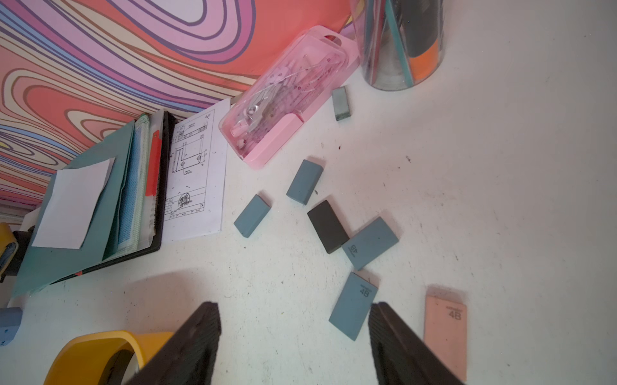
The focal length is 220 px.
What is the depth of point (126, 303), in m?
0.32
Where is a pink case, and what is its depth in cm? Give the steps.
Position in the image: (316, 64)
Edge pixels: (234, 150), (343, 36)
Span in the image = √((343 - 234)² + (150 - 36)²) = 158 px
True span ≈ 20.6 cm
Depth = focal length × true span / span in the image = 220 × 20.6 / 158 = 28.7 cm
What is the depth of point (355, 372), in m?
0.18
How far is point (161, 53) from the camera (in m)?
0.32
